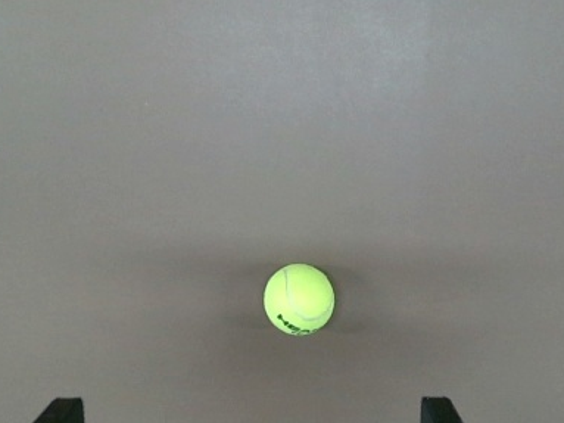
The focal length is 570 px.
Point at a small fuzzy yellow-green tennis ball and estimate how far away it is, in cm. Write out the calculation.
Location: (299, 299)
Edge pixels: (262, 299), (335, 299)
Apparent size = 335 − 262 = 73 px
Physical size ≈ 6.6 cm
Distance = focal length × physical size ÷ apparent size = 570 × 6.6 ÷ 73 = 51.5 cm
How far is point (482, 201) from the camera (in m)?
0.549
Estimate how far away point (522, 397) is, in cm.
57.0
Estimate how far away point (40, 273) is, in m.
0.593
